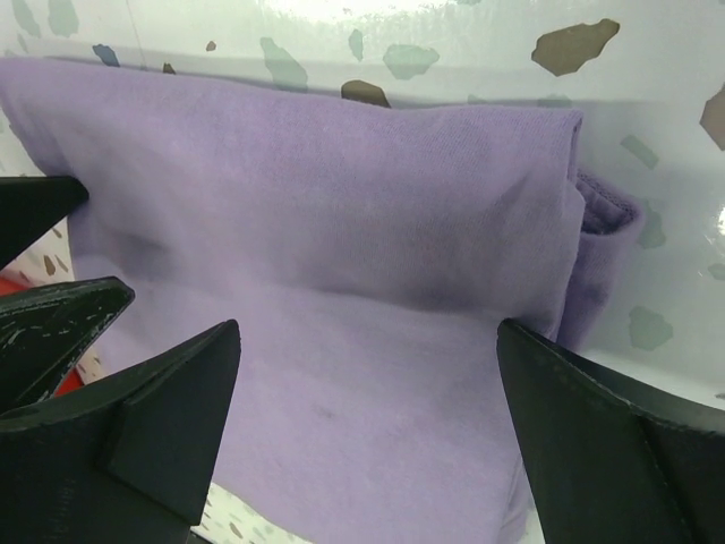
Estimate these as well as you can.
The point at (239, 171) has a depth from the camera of 0.15 m.
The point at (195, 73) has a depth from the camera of 0.17 m.
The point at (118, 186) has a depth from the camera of 0.20 m.
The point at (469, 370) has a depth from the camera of 0.16 m.
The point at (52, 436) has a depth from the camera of 0.06 m.
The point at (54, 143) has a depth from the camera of 0.21 m.
